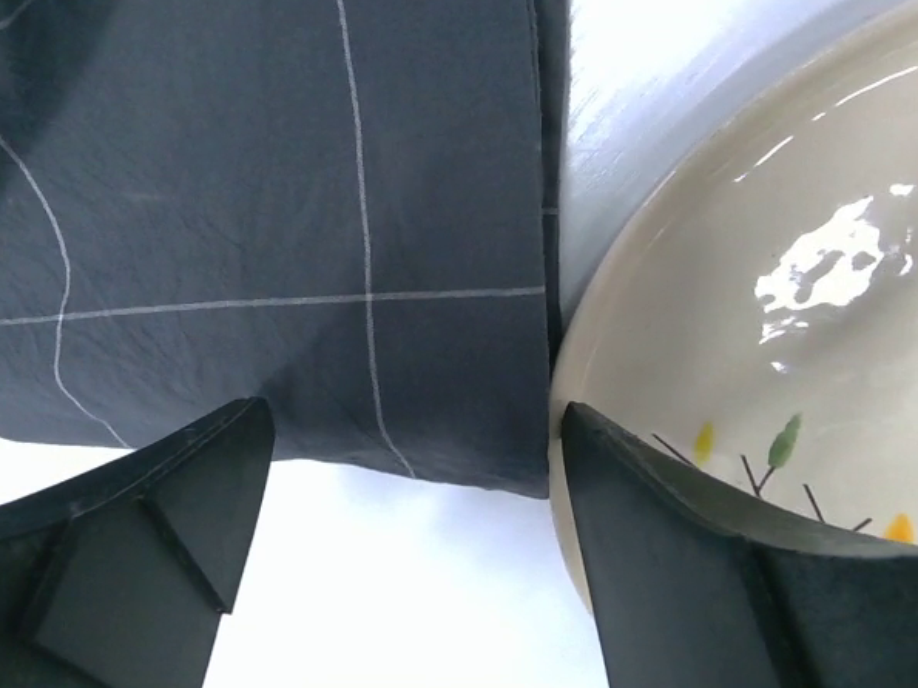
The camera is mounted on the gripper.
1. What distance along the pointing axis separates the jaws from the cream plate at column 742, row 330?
Approx. 0.8 cm.
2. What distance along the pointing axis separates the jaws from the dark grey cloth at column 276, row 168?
Approx. 4.7 cm.
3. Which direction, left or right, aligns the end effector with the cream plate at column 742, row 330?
I'm going with right.
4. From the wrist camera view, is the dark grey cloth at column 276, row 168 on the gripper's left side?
yes
